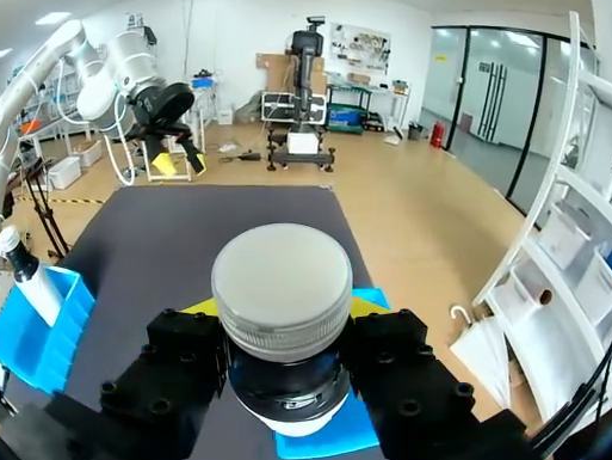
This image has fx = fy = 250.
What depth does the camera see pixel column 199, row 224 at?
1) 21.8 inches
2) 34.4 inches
1
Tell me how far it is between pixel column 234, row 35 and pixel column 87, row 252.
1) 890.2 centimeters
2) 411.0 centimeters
2
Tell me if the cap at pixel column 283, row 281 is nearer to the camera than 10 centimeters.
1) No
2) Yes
2
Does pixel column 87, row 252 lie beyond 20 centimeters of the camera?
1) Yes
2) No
1
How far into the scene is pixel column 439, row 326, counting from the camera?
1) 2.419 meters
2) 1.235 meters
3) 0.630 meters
2
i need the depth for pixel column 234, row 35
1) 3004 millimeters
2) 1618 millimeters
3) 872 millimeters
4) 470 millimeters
1
